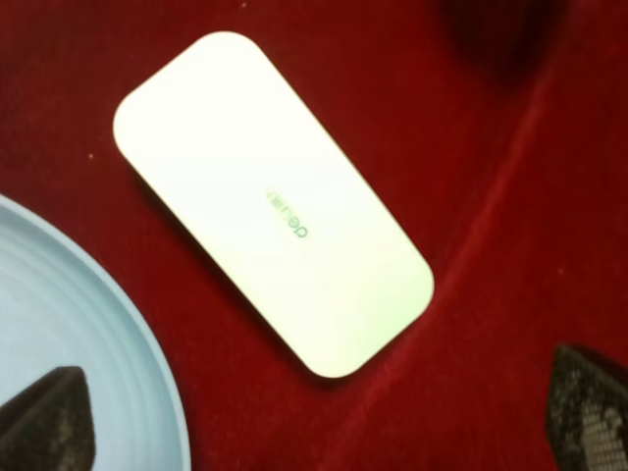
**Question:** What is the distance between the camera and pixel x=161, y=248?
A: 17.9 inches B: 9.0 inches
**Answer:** B

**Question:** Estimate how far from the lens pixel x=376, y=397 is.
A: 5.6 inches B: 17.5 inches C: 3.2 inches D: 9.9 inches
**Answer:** D

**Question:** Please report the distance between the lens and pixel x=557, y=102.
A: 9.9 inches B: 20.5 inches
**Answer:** A

